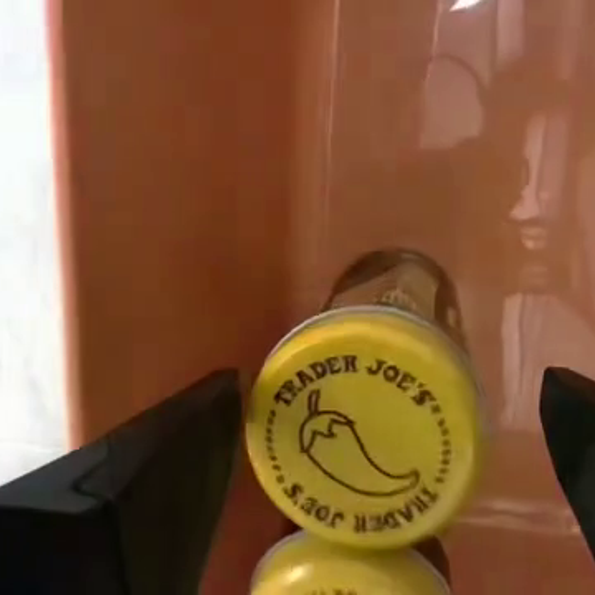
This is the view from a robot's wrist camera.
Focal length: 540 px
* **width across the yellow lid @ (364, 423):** 1.7 inches.
